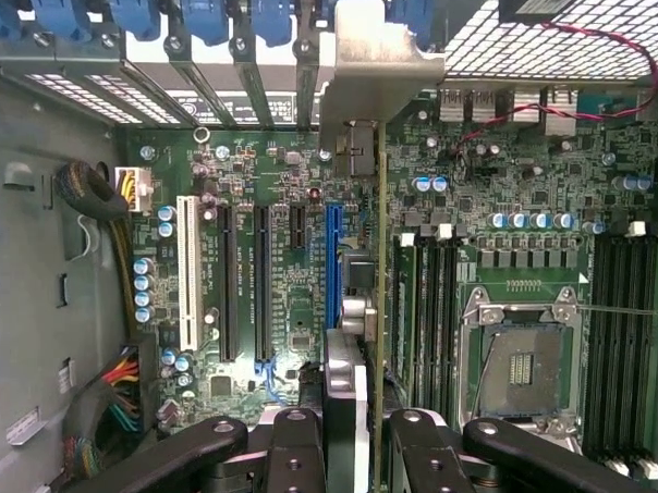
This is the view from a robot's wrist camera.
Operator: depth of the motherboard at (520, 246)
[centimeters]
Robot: About 25.8 cm
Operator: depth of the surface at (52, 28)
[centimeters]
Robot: About 12.4 cm
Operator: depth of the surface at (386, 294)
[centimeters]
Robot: About 25.5 cm
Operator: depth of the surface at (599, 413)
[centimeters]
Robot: About 26.8 cm
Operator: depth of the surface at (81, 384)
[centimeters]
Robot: About 19.9 cm
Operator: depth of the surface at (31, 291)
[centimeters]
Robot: About 16.4 cm
